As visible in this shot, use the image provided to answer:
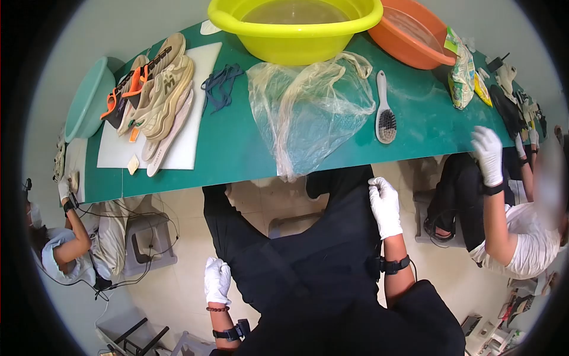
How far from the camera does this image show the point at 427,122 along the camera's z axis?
37.5 centimetres

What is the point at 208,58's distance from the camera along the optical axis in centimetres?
36.9

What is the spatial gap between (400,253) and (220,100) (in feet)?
1.807

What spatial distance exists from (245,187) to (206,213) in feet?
1.555

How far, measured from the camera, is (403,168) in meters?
1.062

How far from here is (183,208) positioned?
3.521ft

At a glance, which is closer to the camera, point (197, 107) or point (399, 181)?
point (197, 107)

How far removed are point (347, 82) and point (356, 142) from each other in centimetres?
15.3

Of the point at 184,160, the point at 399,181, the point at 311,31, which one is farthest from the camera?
the point at 399,181

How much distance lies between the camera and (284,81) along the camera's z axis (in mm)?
373

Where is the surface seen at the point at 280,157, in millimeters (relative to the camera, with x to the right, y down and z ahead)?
(-38, -37, 356)

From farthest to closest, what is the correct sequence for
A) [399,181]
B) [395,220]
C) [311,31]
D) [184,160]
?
[399,181] > [395,220] > [184,160] > [311,31]

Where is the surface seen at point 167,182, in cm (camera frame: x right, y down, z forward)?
(-31.0, 1.5, 34.6)

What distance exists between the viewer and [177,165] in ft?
1.128

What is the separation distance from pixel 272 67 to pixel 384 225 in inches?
17.75

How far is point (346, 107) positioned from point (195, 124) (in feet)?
1.121

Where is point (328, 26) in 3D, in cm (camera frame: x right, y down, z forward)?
(4.8, -24.3, 21.7)

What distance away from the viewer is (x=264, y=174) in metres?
0.356

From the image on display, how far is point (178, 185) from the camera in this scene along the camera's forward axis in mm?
348

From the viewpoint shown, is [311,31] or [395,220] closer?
[311,31]

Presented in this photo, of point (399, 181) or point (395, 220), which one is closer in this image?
point (395, 220)

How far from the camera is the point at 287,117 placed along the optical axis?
1.204 feet

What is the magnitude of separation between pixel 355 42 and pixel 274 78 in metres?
0.270
